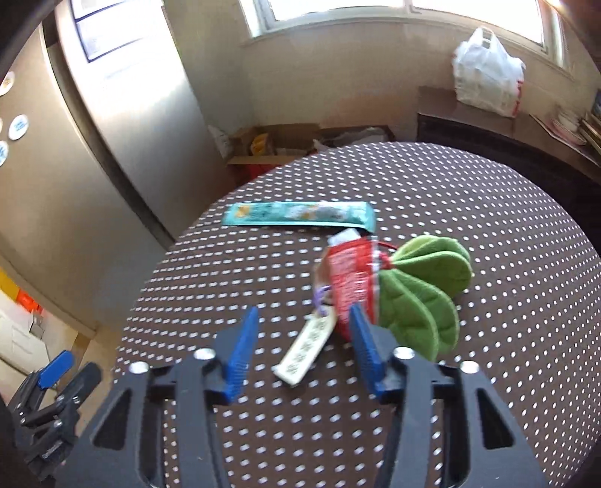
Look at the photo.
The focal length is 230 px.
Looking at this photo, what's the depth of pixel (449, 254)? Round it.
13 centimeters.
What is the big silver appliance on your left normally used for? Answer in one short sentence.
It is used to keep food and drinks cold.
Pixel (300, 68) is how far from the teal wrapper near (297, 216)? Round it.
106 centimeters.
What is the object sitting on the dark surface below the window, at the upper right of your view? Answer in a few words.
A white plastic bag
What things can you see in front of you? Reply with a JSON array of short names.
["round table with a dotted brown cover", "teal packet", "green leaf-shaped fabric item", "red and white packaging", "white tag", "white plastic bag", "cardboard boxes", "refrigerator", "window"]
Say the depth of the green leaf-shaped cloth near (425, 293). Round it.
12 centimeters.
